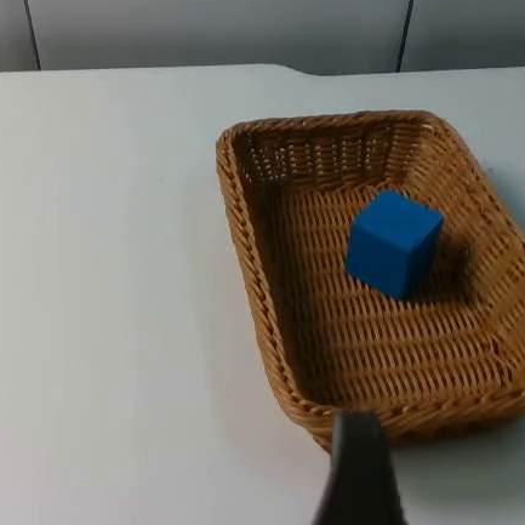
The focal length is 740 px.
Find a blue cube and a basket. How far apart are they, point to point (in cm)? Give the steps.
Blue cube: pixel (394, 243), depth ≈ 51.0 cm
Basket: pixel (241, 222), depth ≈ 52.1 cm
Offset in the image plane ≈ 10.6 cm
Depth offset = 52.1 − 51.0 = 1.1 cm
Straight-line distance = √(offset in the image plane² + depth offset²) = √(10.6² + 1.1²) = 10.7 cm
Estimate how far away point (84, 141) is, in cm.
69.2
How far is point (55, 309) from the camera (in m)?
0.542
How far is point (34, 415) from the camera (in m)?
0.478
